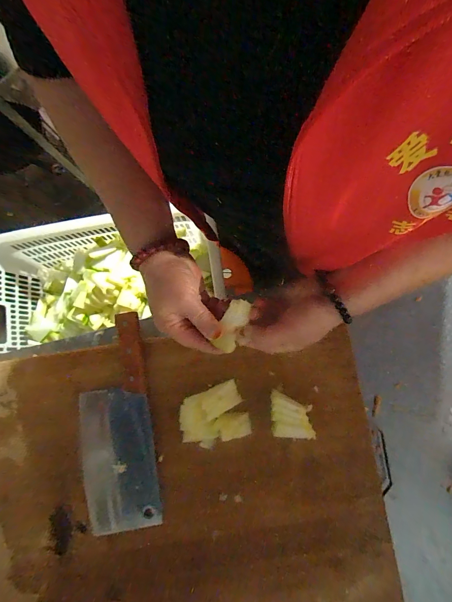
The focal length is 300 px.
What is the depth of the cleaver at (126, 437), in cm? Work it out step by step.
Edge pixels: (118, 314), (144, 528)
Real size ≈ 31.3 cm
Size in pixels = √((144 − 118)² + (528 − 314)²) = 216 px
Depth = focal length × real size / size in pixels = 300 × 31.3 / 216 = 43.5 cm
